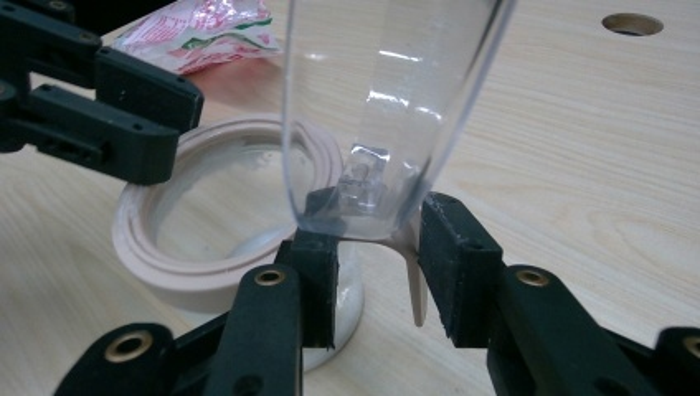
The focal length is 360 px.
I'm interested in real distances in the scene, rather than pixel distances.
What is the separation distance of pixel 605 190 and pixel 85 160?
0.261 m

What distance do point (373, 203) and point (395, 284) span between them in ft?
0.384

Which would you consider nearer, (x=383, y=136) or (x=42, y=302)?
(x=383, y=136)

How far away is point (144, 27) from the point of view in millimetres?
346

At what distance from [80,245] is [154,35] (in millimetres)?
212

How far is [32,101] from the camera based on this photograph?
0.360 ft

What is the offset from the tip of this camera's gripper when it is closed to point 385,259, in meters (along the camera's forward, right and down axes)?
(0.089, 0.011, 0.028)

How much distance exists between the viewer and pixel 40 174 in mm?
287

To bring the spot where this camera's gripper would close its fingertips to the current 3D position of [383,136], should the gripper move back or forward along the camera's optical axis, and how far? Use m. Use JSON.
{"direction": "back", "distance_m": 0.027}

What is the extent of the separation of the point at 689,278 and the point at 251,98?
32.4 cm

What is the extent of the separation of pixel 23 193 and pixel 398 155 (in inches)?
12.67

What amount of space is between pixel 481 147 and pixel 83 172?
0.306 meters

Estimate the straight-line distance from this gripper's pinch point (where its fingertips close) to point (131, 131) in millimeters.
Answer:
83

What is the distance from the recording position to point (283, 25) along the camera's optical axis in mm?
421

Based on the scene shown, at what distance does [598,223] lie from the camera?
202 millimetres

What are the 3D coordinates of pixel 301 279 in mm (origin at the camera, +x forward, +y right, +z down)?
(73, -10, 17)

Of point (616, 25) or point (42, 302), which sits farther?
point (616, 25)

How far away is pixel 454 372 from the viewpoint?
160 mm

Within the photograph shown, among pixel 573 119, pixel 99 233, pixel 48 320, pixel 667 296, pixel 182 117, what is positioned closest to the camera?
pixel 182 117

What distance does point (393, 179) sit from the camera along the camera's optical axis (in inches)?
3.32

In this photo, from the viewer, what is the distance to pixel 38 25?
130mm

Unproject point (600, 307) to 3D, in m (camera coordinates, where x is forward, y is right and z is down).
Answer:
(0.171, 0.121, 0.053)

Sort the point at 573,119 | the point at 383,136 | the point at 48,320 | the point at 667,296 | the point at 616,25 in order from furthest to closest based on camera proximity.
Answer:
1. the point at 616,25
2. the point at 573,119
3. the point at 48,320
4. the point at 667,296
5. the point at 383,136

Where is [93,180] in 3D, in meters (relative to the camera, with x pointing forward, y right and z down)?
(0.275, -0.198, -0.013)

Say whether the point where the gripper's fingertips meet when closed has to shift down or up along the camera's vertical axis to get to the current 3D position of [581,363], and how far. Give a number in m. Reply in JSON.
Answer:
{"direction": "down", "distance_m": 0.017}

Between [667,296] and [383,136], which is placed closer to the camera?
[383,136]

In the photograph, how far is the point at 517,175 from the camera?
0.231 meters
